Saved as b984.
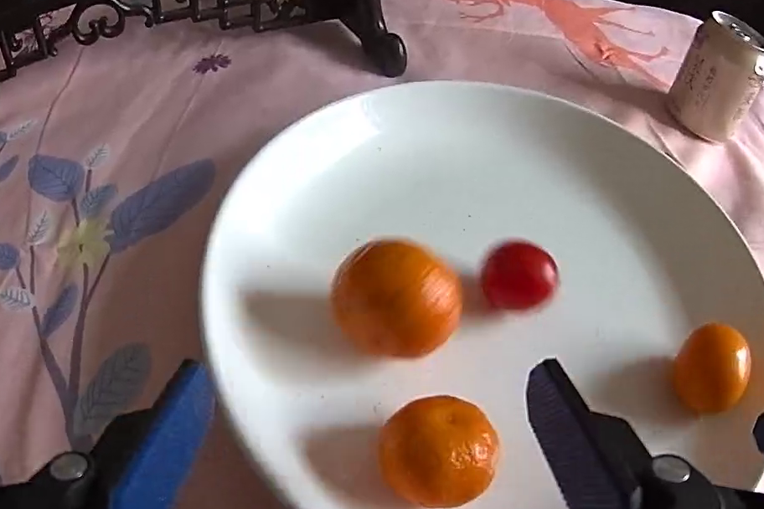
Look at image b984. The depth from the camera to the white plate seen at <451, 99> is 0.27 m.
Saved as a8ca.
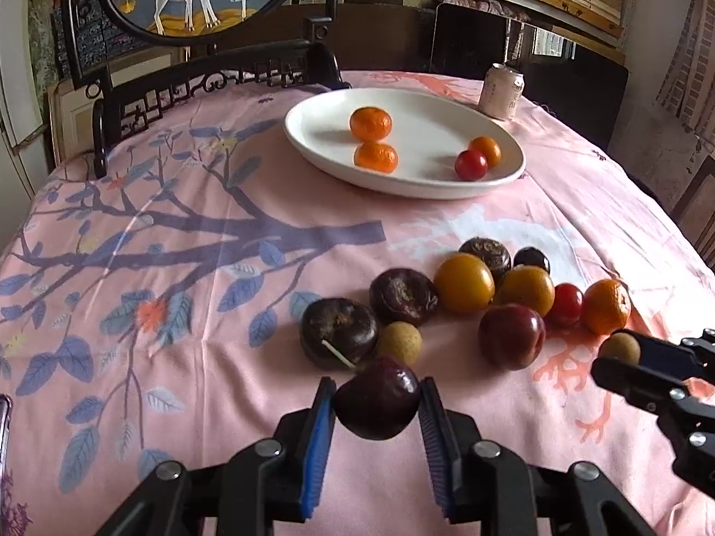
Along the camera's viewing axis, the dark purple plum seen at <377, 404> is 0.11 m out.
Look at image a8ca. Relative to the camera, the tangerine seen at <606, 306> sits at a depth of 0.19 m.
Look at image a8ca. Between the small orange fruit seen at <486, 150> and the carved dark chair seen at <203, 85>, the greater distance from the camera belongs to the carved dark chair.
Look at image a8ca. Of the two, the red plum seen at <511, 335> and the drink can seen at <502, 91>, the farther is the drink can.
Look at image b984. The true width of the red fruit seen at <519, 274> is 0.03 m.
